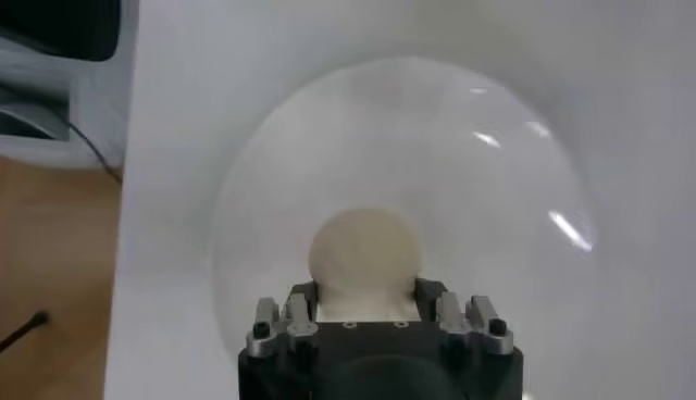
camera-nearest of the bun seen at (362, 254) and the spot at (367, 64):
the bun seen at (362, 254)
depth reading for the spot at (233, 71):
11.1 inches
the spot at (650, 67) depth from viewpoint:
13.1 inches
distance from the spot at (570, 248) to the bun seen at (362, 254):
7.8 inches
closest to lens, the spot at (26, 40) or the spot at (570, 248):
the spot at (570, 248)
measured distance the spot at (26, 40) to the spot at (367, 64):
30.6 inches
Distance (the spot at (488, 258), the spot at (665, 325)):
7.8 inches
